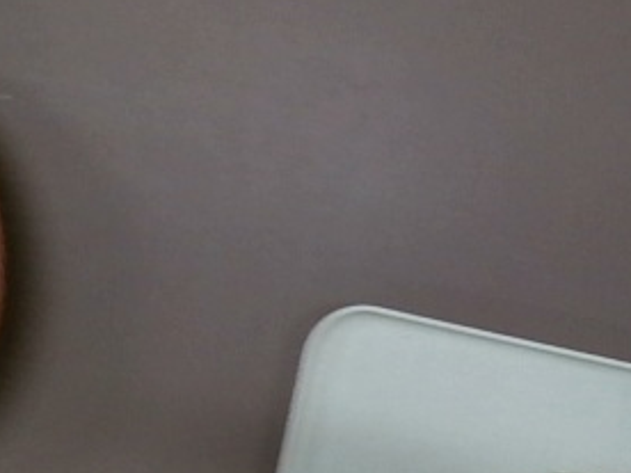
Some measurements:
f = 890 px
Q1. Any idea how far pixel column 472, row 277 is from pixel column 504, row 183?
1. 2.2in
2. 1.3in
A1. 1.

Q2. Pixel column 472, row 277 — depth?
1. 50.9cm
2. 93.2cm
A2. 1.

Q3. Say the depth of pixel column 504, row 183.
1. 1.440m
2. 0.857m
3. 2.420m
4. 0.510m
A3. 4.

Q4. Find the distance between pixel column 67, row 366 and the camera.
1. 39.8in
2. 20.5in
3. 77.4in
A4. 2.

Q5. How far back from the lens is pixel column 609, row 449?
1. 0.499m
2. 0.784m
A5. 1.

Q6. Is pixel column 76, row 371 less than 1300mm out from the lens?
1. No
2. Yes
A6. 2.

